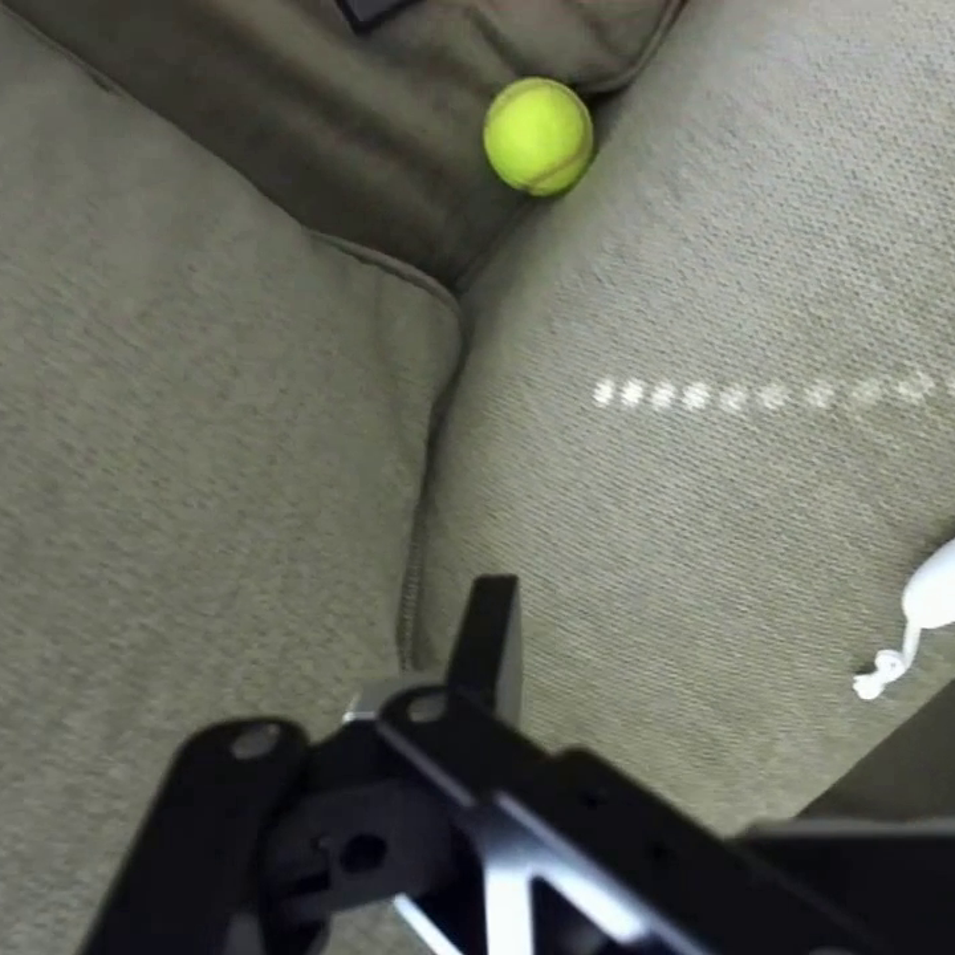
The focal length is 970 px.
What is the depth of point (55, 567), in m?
0.330
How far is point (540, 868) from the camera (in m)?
0.088
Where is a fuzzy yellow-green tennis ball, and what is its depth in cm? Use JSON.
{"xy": [540, 134], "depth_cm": 54.0}
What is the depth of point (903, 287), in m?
0.373
